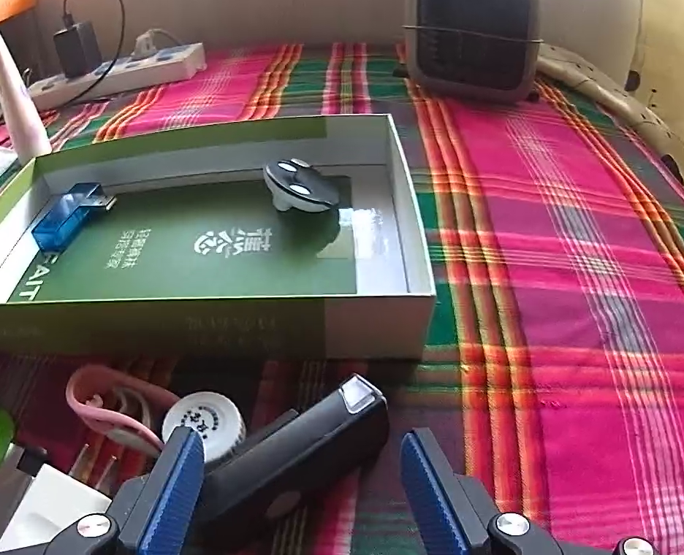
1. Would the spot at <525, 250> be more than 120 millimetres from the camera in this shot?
Yep
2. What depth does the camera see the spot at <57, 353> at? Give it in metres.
Approximately 0.169 metres
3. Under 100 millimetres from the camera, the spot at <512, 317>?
Nope
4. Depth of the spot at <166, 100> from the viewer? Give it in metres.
Approximately 0.396 metres
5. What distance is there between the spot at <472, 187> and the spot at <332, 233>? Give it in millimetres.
Approximately 97 millimetres
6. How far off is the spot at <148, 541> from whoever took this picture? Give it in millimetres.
Approximately 66 millimetres
